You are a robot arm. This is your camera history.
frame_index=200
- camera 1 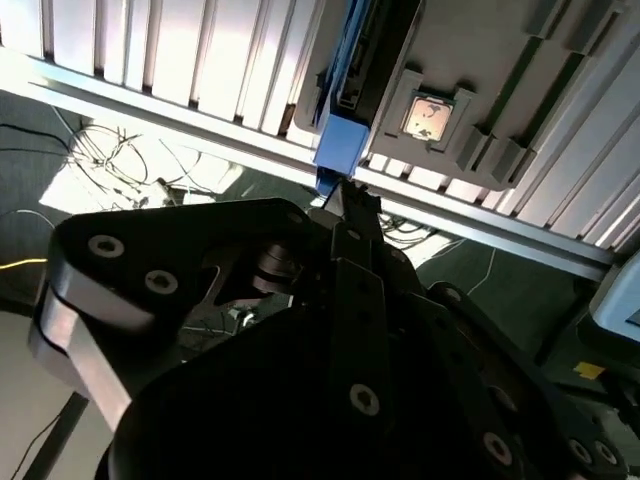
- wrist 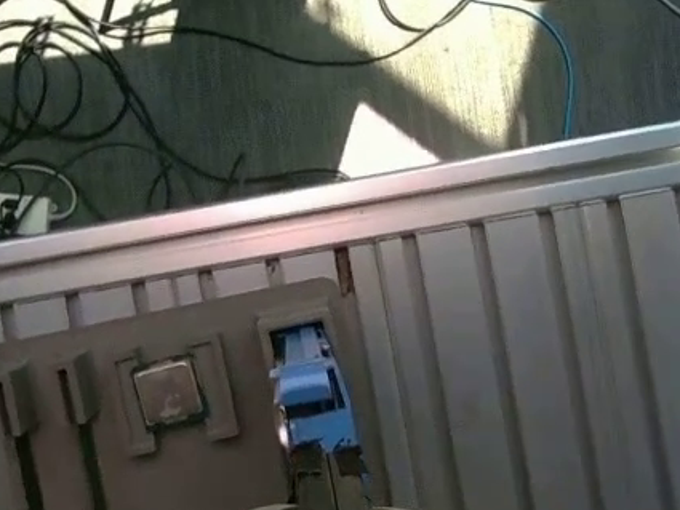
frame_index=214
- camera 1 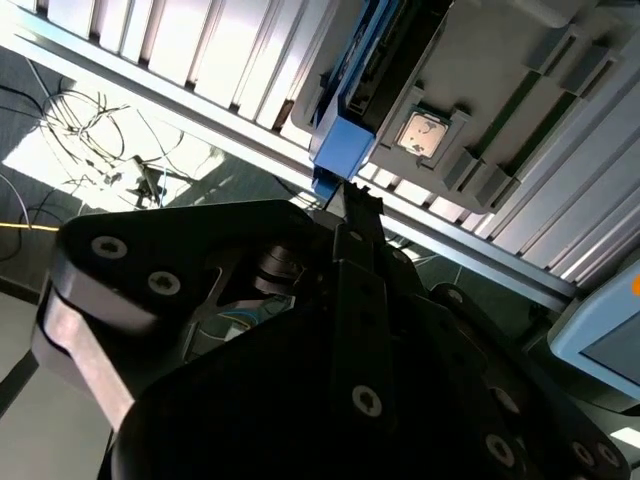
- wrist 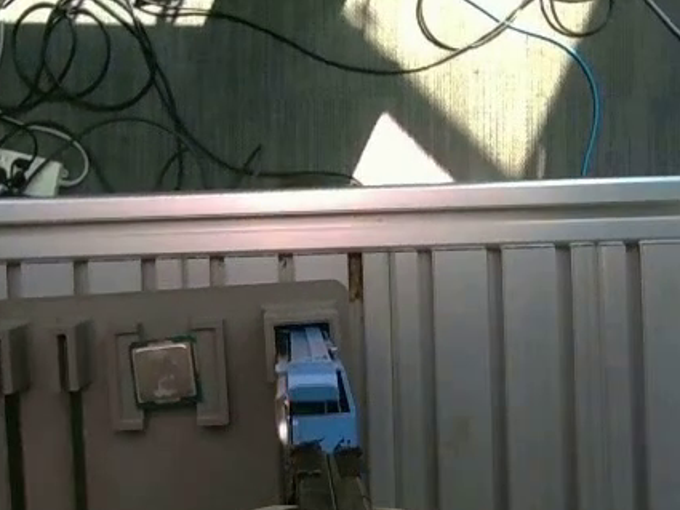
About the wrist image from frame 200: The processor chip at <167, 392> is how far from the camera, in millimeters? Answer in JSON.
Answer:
{"estimate_mm": 342}
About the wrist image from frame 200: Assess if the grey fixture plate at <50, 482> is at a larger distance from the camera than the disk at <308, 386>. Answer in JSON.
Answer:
{"estimate": true}
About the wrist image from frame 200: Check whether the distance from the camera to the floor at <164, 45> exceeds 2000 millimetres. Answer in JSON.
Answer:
{"estimate": false}
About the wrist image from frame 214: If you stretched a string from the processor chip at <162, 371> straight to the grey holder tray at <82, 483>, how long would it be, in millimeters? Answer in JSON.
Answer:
{"estimate_mm": 83}
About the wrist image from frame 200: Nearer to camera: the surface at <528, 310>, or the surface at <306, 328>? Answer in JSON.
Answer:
{"estimate": "surface at <306, 328>"}
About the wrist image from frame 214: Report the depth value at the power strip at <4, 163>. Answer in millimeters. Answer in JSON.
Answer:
{"estimate_mm": 1126}
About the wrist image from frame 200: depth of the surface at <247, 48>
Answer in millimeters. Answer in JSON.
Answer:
{"estimate_mm": 1180}
